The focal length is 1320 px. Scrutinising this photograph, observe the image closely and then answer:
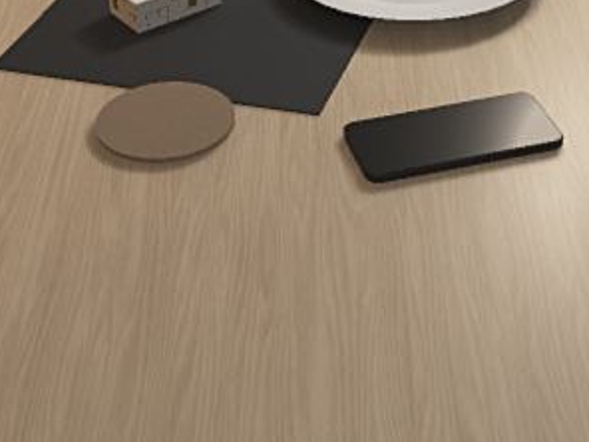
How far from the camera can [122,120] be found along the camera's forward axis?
0.957 metres

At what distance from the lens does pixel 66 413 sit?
2.411 ft

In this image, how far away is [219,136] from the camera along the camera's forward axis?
0.935 meters

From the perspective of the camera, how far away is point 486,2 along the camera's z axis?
1.055 m

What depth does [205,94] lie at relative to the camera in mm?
981

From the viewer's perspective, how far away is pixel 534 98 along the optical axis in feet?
3.128

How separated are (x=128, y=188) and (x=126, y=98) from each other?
0.348ft

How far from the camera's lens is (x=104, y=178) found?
35.87 inches

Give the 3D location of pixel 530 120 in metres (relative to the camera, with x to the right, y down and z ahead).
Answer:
(0.168, -0.072, 0.931)

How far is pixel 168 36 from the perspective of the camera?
106.0cm

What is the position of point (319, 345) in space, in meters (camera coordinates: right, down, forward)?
(0.015, 0.072, 0.768)
